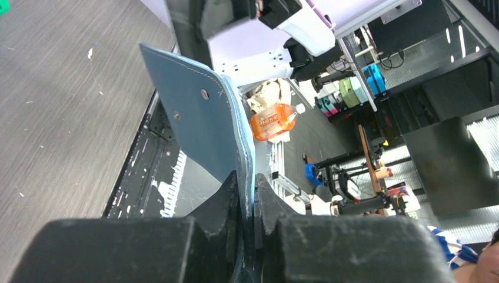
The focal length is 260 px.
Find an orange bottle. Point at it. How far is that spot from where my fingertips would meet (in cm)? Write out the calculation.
Where the fingertips would meet: at (245, 173), depth ≈ 14.9 cm
Orange bottle: at (270, 122), depth ≈ 87.7 cm
Forward = object depth − fingertip depth = 87.7 − 14.9 = 72.8 cm
Right of the fingertips ≈ 7.7 cm
Down from the fingertips ≈ -8.9 cm
Distance = √(forward² + right² + down²) = √(72.8² + 7.7² + (-8.9)²) = 73.7 cm
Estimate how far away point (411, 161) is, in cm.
367.0
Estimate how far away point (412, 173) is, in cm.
358.5
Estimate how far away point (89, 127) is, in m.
0.468
